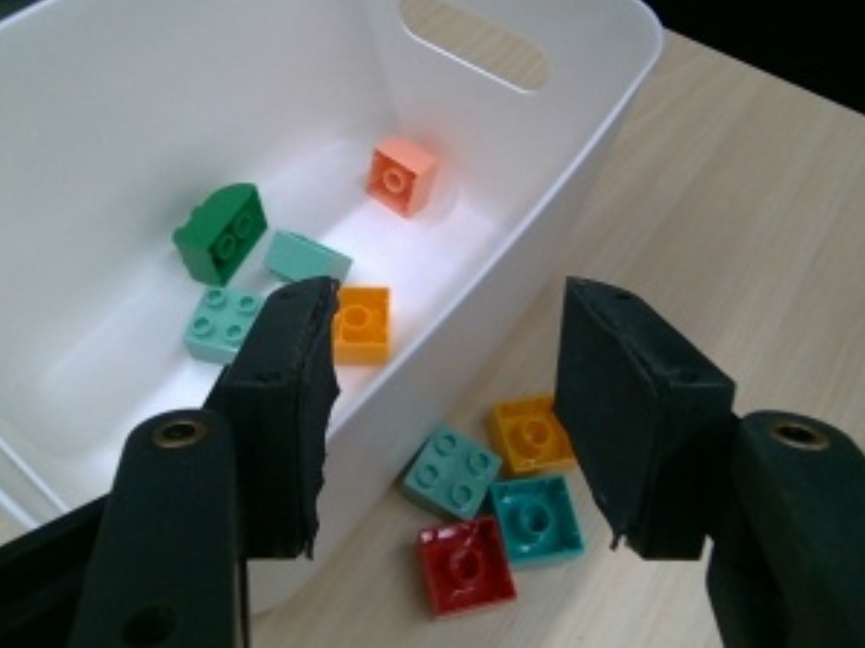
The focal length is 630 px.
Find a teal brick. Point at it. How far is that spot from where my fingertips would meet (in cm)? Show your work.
Where the fingertips would meet: at (448, 341), depth ≈ 11.4 cm
Teal brick: at (451, 472), depth ≈ 26.5 cm
Forward = object depth - fingertip depth = 26.5 - 11.4 = 15.1 cm
Right of the fingertips ≈ 1.4 cm
Down from the fingertips ≈ 6.5 cm
Total distance = √(forward² + right² + down²) = √(15.1² + 1.4² + 6.5²) = 16.5 cm
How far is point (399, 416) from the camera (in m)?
0.189
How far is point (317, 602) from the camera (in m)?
0.252
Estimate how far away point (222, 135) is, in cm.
32.0
